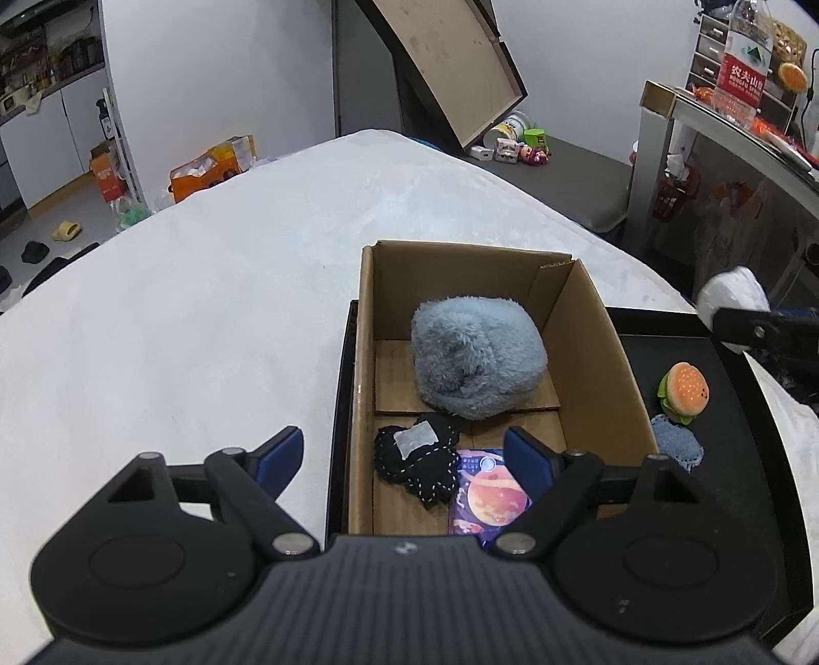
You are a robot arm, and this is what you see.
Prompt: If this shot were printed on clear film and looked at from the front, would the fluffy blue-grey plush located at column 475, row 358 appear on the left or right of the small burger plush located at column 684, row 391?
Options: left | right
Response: left

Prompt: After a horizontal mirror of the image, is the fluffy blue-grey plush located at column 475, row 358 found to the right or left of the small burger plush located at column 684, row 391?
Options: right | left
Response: right

